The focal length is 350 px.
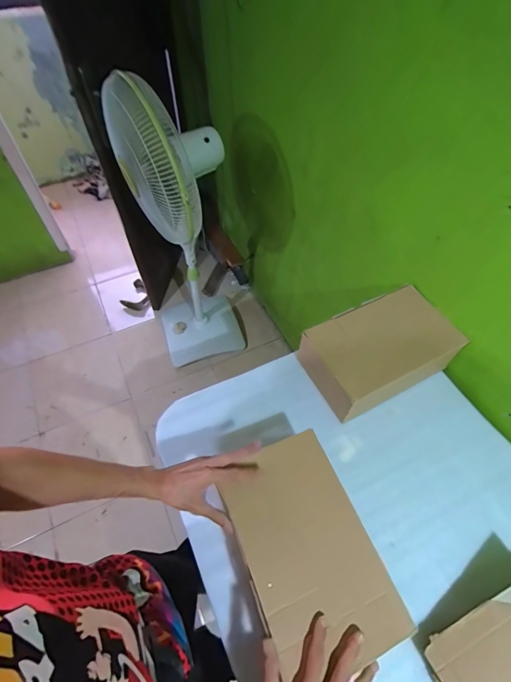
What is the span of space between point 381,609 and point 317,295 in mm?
1215

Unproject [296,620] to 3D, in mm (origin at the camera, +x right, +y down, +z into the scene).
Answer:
(58, 399, 501)

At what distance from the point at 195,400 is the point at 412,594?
0.55m

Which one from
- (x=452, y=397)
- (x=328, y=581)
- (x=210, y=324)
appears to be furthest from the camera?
(x=210, y=324)

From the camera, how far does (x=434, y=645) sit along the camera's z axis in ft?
1.79

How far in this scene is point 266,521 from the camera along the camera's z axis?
0.60 m

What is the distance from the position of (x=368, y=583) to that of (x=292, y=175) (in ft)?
4.36

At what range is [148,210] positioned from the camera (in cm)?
106.7

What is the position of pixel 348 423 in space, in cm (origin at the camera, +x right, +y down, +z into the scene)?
(20.9, 18.5, 78.7)

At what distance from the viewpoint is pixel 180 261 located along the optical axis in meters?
2.33

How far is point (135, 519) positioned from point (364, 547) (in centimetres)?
118.5

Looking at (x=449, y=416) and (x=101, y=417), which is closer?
(x=449, y=416)

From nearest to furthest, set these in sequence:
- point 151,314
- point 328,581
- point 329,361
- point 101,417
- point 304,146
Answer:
point 328,581 → point 329,361 → point 304,146 → point 101,417 → point 151,314

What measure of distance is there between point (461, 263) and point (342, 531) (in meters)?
0.58

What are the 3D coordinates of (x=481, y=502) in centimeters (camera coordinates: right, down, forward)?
(44.4, 31.7, 69.0)

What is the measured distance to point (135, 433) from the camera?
163.7 cm

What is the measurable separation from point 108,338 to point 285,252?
1.09 meters

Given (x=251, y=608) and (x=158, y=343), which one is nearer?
(x=251, y=608)

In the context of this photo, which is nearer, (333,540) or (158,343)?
(333,540)

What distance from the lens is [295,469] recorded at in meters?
0.64

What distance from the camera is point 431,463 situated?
72.3 cm

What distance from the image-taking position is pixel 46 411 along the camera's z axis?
1.68 m

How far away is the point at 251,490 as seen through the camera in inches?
24.78
